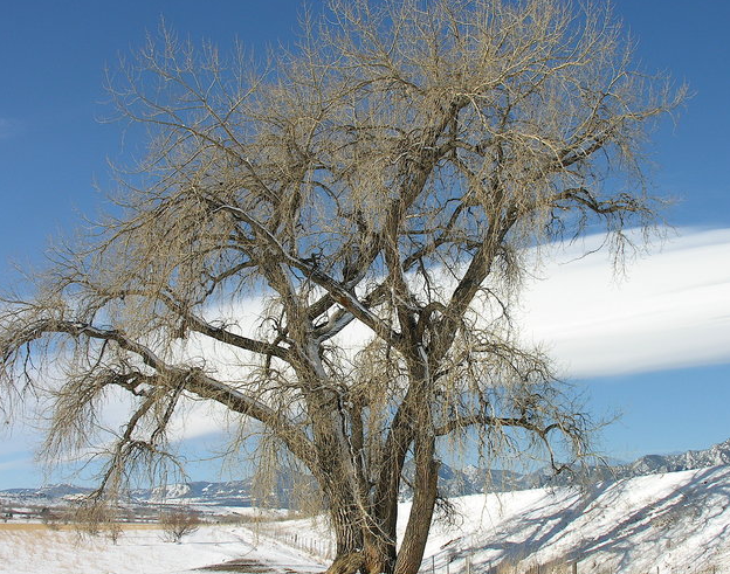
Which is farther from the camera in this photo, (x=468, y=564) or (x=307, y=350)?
(x=468, y=564)

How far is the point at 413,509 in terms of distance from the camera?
13.1 meters

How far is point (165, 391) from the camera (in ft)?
42.7

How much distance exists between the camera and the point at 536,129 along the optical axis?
12042mm

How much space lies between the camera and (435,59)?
468 inches

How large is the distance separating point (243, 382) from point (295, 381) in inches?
35.7

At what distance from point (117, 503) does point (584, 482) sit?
8.71 m

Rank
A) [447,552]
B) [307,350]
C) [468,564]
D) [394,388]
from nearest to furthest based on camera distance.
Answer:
[394,388], [307,350], [468,564], [447,552]

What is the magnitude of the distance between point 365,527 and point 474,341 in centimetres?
408

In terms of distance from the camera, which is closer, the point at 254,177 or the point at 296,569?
the point at 254,177

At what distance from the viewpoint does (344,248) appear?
12993mm

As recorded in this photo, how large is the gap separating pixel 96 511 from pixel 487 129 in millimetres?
9842

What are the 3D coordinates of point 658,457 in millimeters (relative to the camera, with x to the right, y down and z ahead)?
(14804, 8628, 36329)

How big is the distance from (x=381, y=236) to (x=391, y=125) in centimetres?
192

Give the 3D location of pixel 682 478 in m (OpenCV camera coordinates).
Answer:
(9.87, 5.96, 22.33)

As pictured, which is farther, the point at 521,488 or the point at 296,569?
the point at 296,569

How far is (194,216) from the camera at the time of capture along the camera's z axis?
1240 cm

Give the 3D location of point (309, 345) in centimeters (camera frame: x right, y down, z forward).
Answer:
(-105, 111, 1372)

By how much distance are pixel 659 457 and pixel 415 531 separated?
27.9 m

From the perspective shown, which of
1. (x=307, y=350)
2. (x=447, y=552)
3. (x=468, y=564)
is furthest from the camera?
(x=447, y=552)

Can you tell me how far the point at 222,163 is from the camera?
13127 millimetres

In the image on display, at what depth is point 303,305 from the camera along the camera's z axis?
1323 centimetres

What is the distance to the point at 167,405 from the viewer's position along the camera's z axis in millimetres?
13411
